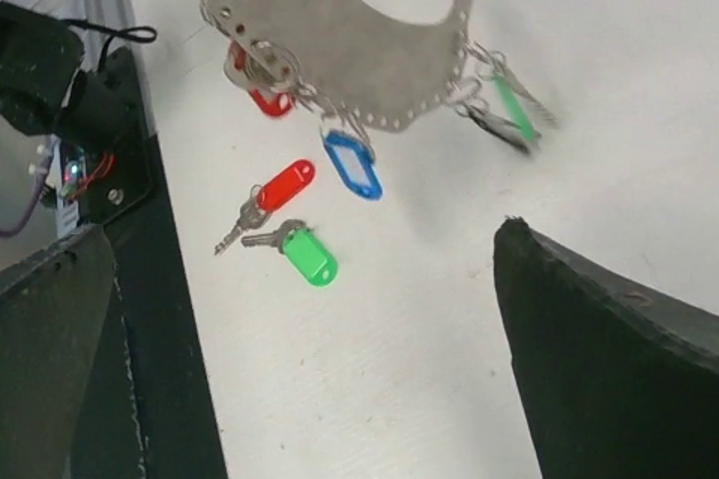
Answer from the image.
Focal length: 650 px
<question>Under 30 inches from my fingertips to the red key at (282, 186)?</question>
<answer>yes</answer>
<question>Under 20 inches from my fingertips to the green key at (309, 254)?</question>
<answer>yes</answer>
